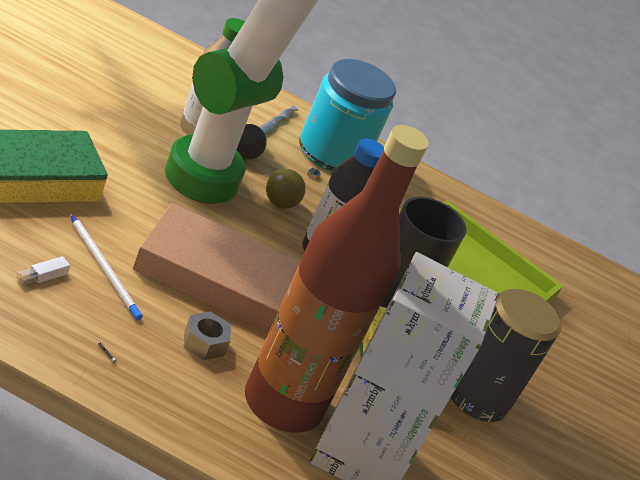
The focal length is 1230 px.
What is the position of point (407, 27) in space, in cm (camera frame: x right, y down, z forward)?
(27.6, -67.1, 388.2)

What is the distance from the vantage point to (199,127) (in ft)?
4.143

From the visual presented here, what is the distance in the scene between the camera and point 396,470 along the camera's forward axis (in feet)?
3.393

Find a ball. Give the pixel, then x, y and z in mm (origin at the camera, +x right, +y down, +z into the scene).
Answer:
(285, 188), at (-36, -54, 1301)

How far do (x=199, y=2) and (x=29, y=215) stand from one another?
2455mm

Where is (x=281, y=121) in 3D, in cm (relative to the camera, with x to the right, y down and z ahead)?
(-4.6, -14.1, 146.2)

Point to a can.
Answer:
[507, 355]

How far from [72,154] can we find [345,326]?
375mm

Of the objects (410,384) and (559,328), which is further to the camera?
(559,328)

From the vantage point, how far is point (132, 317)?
3.686 ft

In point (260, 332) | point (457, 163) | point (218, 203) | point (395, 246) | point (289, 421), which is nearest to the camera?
point (395, 246)

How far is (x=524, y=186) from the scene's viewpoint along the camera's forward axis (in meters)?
3.384

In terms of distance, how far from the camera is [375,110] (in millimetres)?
1368

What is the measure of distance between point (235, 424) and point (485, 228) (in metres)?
0.457

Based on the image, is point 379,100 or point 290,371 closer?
point 290,371

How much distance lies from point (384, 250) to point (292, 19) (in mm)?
293

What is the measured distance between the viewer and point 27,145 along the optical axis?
3.950ft

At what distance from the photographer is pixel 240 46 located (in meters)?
1.191

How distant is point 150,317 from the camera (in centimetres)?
113.2
